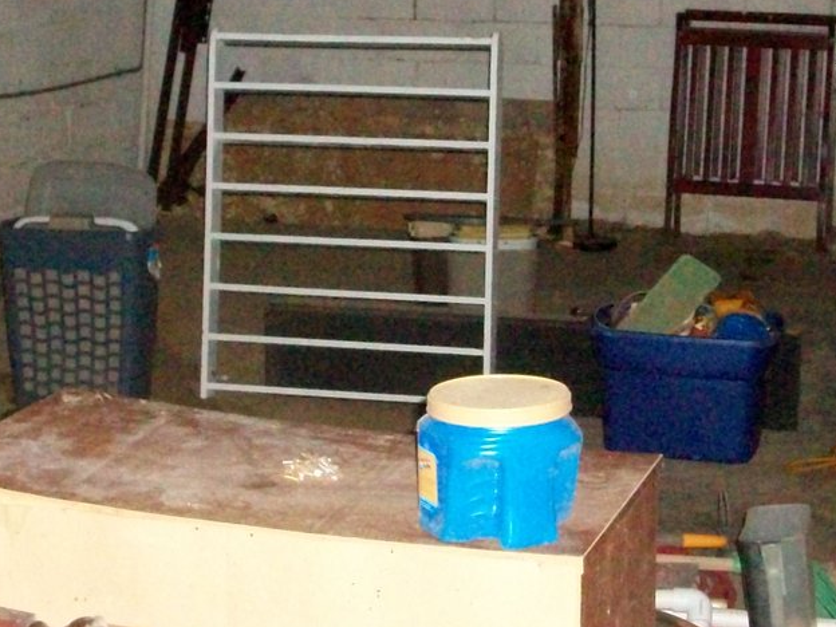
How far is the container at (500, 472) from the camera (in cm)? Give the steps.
Edges: (503, 374), (503, 548)
Physical size ≈ 17.3 cm
Size in pixels = 548 − 374 = 174 px
Focal length ≈ 1990 px
Depth = focal length × physical size / size in pixels = 1990 × 17.3 / 174 = 197.9 cm
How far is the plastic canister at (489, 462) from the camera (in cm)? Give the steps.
Edges: (503, 374), (503, 548)
Physical size ≈ 17.2 cm
Size in pixels = 548 − 374 = 174 px
Depth = focal length × physical size / size in pixels = 1990 × 17.2 / 174 = 196.7 cm
